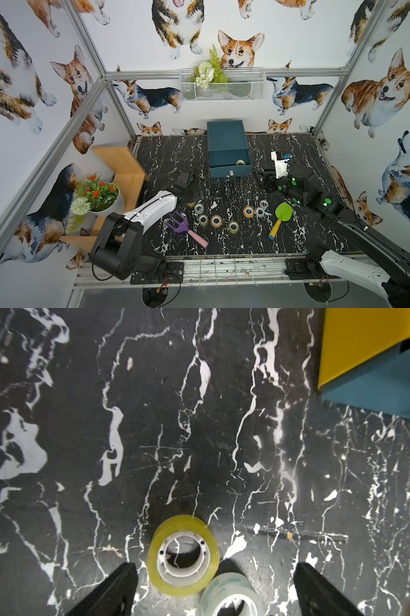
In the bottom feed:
**Question:** Left or right: which way must the jaws travel to line up with the yellow-green tape roll at pixel x=182, y=525?
**Answer:** left

**Question:** How much does the wrist need to advance for the fingertips to be even with the yellow-green tape roll at pixel x=182, y=525?
**Answer:** 3cm

